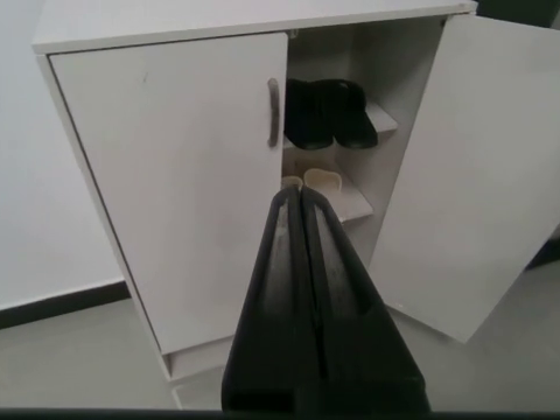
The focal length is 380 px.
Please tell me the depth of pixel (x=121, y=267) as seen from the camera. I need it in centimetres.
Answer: Roughly 62.7 cm.
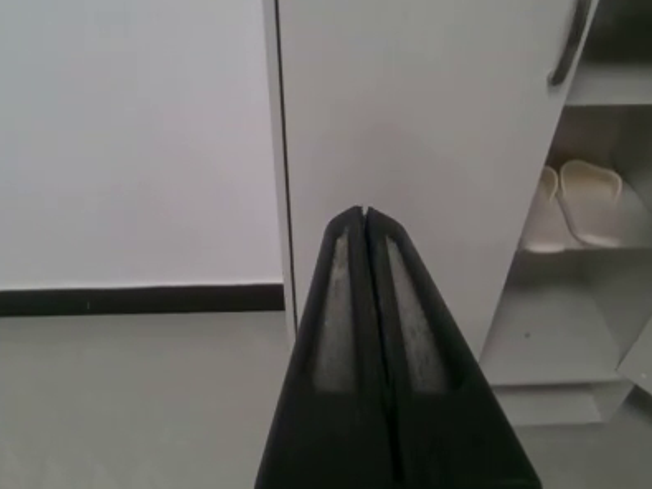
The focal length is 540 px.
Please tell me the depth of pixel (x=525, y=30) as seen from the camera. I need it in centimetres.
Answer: Roughly 47.7 cm.
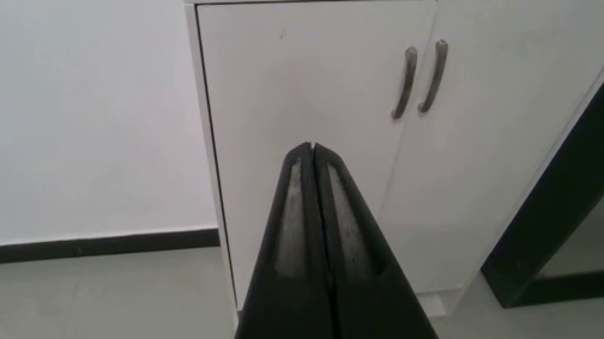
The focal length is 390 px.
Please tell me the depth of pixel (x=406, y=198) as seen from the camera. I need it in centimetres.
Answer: Roughly 69.4 cm.
